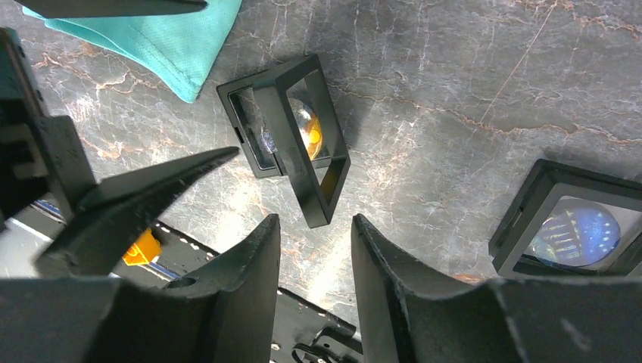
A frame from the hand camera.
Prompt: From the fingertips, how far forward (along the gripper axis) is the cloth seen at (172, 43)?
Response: 12.3 cm

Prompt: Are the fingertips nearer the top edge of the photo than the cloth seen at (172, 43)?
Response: no

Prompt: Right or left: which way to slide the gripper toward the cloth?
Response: left

